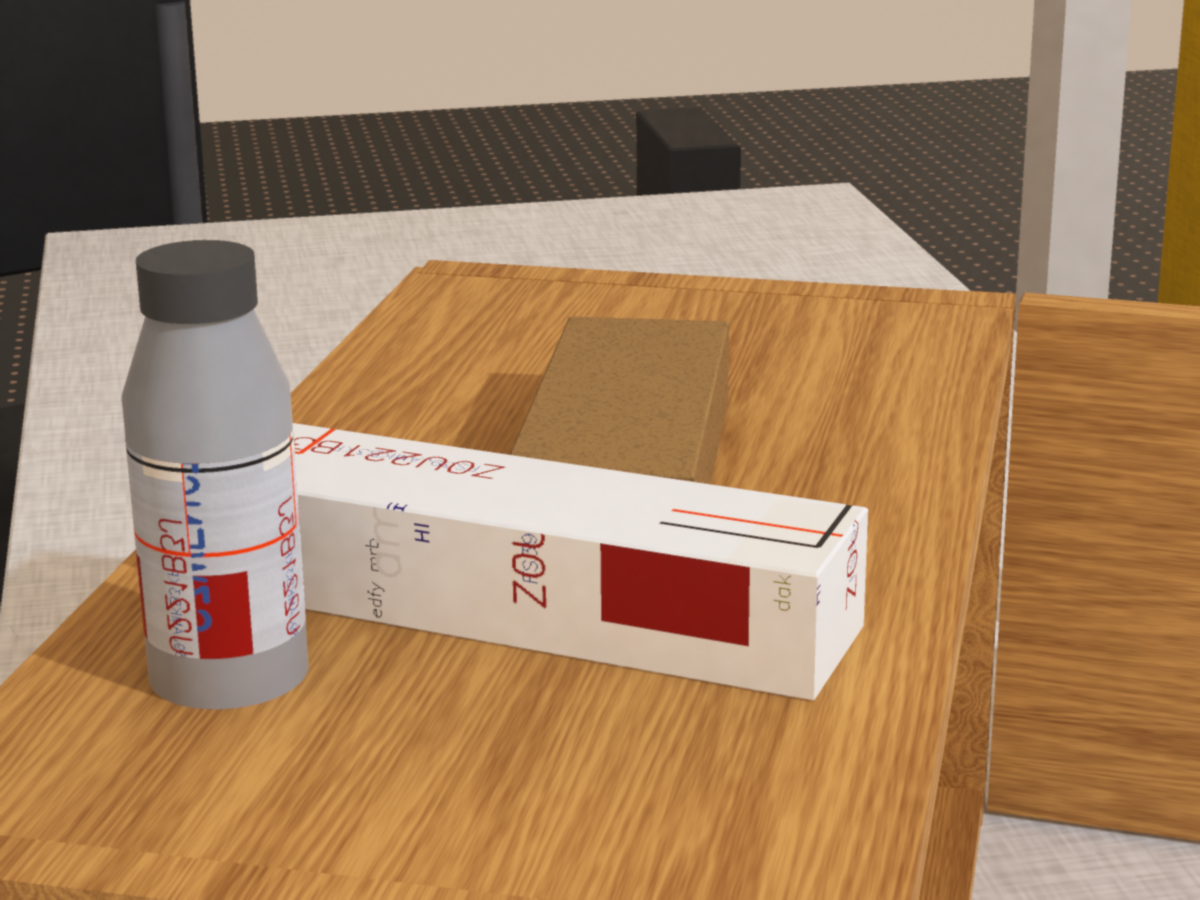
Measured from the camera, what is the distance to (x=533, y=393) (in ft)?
2.680

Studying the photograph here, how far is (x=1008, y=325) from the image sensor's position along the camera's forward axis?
0.881 meters

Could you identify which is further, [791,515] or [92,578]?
[92,578]

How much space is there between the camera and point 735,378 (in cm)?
82.9

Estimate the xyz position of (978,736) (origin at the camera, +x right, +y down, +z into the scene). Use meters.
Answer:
(0.164, 0.124, 0.975)

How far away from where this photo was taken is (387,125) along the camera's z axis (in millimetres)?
5007

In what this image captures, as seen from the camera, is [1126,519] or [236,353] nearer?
[236,353]

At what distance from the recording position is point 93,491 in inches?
53.15

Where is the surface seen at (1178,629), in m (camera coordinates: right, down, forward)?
(0.241, 0.075, 0.940)

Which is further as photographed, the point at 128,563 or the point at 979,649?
the point at 979,649

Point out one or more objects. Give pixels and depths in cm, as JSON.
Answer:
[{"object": "box", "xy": [581, 560], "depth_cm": 61.1}]

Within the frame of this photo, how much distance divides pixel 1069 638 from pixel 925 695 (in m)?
0.371

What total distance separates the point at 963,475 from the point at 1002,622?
235 mm

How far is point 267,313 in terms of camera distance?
1.657 meters

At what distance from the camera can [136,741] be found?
0.583 meters

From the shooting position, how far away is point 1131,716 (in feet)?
3.150

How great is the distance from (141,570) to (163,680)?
31 millimetres

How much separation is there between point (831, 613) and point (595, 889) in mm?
121
